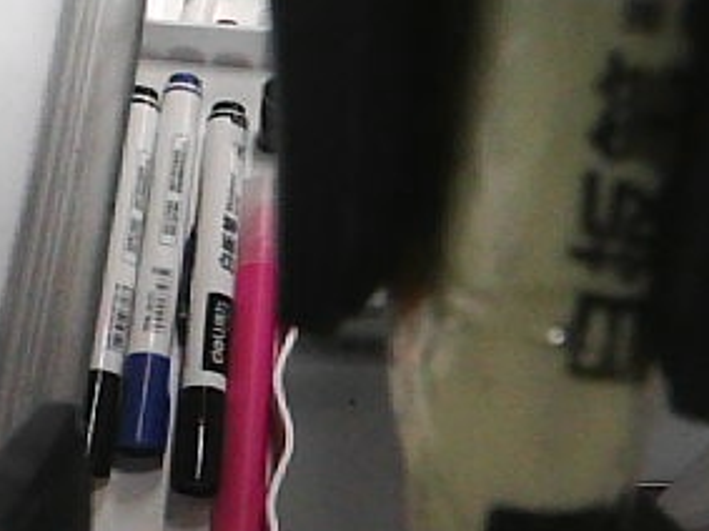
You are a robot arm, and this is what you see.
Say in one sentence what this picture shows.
It is a close-up of whiteboard markers and a pink object lying in a light-coloured tray or drawer, partly hidden by dark shapes and a blurry yellowish object in front.

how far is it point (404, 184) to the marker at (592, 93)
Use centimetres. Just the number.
1.5

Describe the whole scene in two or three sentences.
Several white-barrelled markers with black or blue caps lie side by side on the left, next to a bright pink stick-like object and a thin wavy white cord. A large, blurry, yellowish object with dark Chinese characters fills much of the right side, close to the camera. Dark shapes, probably parts of the gripper, block some of the view.

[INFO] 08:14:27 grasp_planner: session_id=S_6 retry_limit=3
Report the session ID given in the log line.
The session ID is S_6.

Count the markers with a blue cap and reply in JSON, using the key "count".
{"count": 1}

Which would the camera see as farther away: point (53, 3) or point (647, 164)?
point (53, 3)

